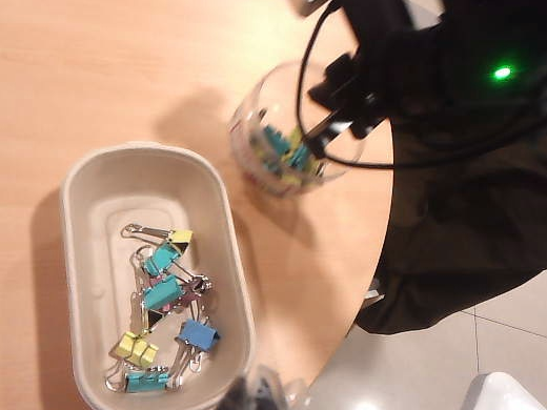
camera to the light wood counter seen at (x=75, y=43) distance pls
[cm]

42.0

